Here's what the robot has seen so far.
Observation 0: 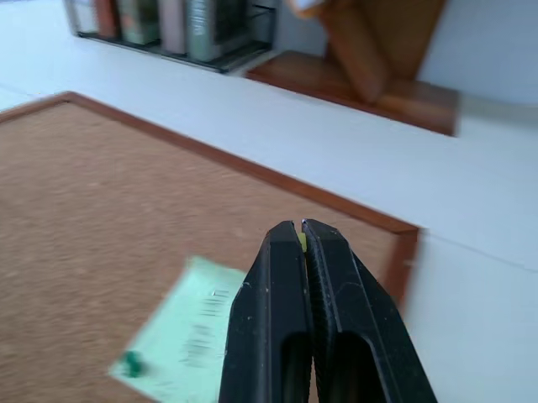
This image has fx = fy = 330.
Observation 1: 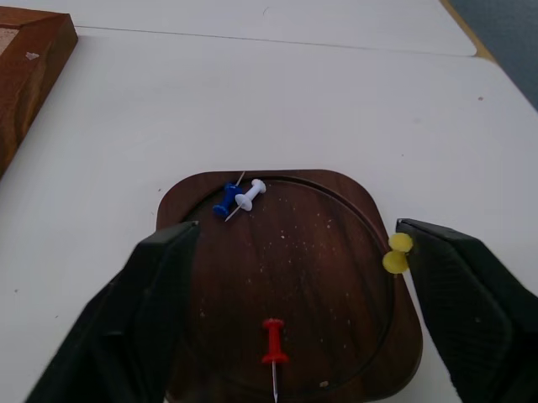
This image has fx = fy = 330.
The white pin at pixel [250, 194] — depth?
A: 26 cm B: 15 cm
B: 15 cm
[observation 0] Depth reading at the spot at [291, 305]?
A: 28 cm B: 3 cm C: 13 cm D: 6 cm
D: 6 cm
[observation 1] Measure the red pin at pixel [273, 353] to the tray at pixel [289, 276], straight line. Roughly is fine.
3 cm
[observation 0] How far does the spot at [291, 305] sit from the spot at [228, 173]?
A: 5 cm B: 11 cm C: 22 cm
C: 22 cm
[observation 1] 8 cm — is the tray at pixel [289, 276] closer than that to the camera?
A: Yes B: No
B: No
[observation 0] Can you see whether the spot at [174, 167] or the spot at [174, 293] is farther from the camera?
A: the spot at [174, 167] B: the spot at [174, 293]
A: the spot at [174, 167]
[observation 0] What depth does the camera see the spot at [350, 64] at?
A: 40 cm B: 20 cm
A: 40 cm
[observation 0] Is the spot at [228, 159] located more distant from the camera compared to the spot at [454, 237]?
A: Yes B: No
A: Yes
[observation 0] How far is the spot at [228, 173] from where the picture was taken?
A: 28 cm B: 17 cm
A: 28 cm
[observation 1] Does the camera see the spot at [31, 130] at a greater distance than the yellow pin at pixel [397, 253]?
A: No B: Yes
B: Yes
